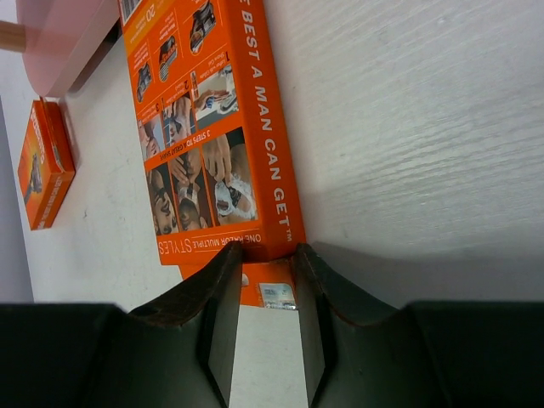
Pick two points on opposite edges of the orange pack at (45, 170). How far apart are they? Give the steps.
Actual span ≈ 13.6 cm
Edge pixels: (31, 111), (56, 213)
Span in the image = √((56 − 31)² + (213 − 111)²) = 105 px
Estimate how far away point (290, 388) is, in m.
0.17
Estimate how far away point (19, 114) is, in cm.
57.7
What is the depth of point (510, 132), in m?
0.10
